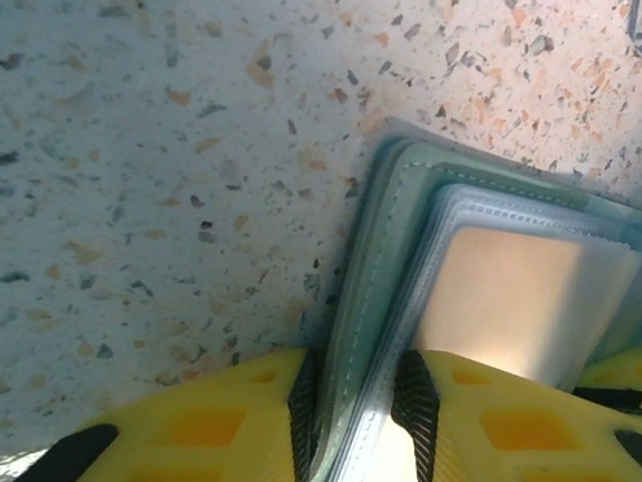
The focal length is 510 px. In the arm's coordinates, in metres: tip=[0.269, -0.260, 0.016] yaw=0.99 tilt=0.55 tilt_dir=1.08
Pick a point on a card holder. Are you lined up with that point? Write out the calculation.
Card holder: at (390, 217)
Going straight down, the gripper lands at: (363, 374)
Error right in the picture ~ 0.007 m
Error up in the picture ~ 0.030 m
Picture right, in the arm's axes = (cos(yaw), sin(yaw)) = (cos(0.99), sin(0.99)) = (0.549, 0.836)
Picture up, in the arm's axes = (-sin(yaw), cos(yaw)) = (-0.836, 0.549)
Move = error right * picture right + error up * picture up = 0.007 * (0.549, 0.836) + 0.030 * (-0.836, 0.549) = (-0.021, 0.022) m
Target = tip + move = (0.269, -0.260) + (-0.021, 0.022) = (0.248, -0.238) m
Distance to move = sqrt((-0.021)**2 + 0.022**2) = 0.030 m
Lined up (within 0.02 m)? 0.030 >= 0.02, so no
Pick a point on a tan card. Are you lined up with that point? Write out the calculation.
Tan card: at (519, 301)
Going straight down, the gripper lands at: (363, 374)
Error right in the picture ~ 0.036 m
Error up in the picture ~ 0.005 m
Picture right, in the arm's axes = (cos(yaw), sin(yaw)) = (cos(0.99), sin(0.99)) = (0.549, 0.836)
Picture up, in the arm's axes = (-sin(yaw), cos(yaw)) = (-0.836, 0.549)
Move = error right * picture right + error up * picture up = 0.036 * (0.549, 0.836) + 0.005 * (-0.836, 0.549) = (0.016, 0.033) m
Target = tip + move = (0.269, -0.260) + (0.016, 0.033) = (0.285, -0.227) m
Distance to move = sqrt(0.016**2 + 0.033**2) = 0.037 m
Lined up (within 0.02 m)? 0.037 >= 0.02, so no
